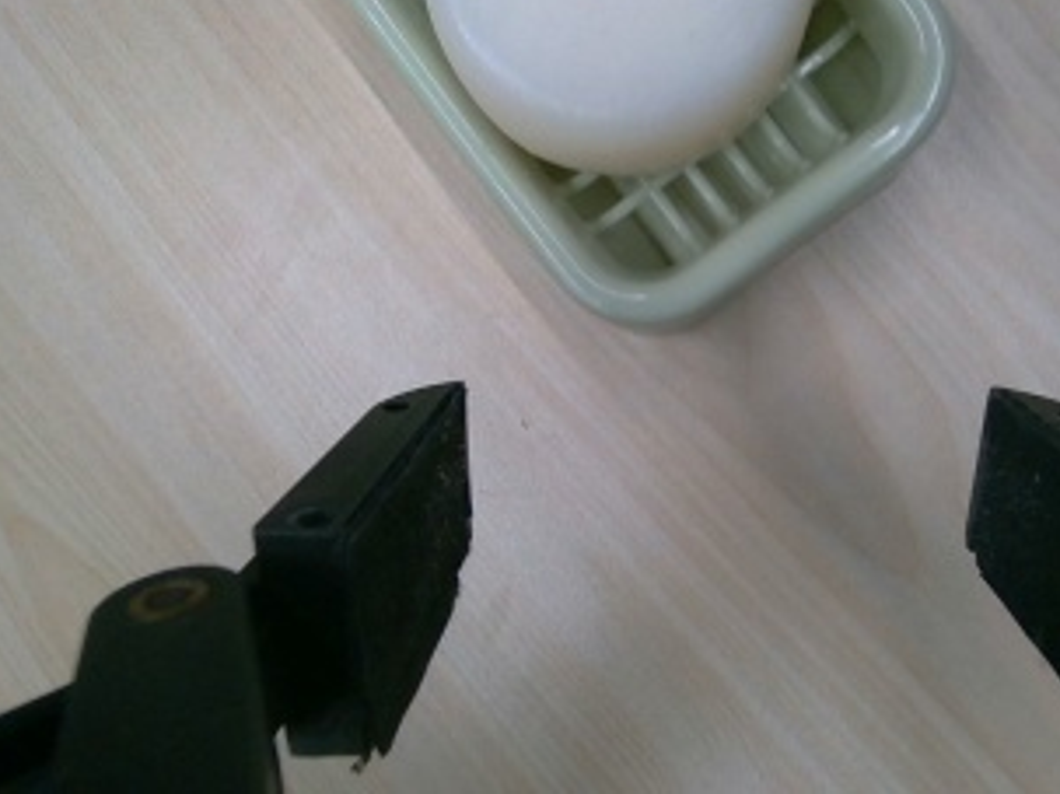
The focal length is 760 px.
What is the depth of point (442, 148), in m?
0.174
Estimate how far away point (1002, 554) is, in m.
0.093
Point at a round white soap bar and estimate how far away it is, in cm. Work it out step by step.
Pixel: (617, 50)
Edge pixels: (453, 64), (788, 64)
Span in pixels = 788 - 453 = 335 px
True span ≈ 5.5 cm
Distance = focal length · true span / span in pixels = 760 · 5.5 / 335 = 12.5 cm
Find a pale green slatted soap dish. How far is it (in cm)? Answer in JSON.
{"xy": [648, 243], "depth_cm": 16.8}
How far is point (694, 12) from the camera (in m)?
0.117
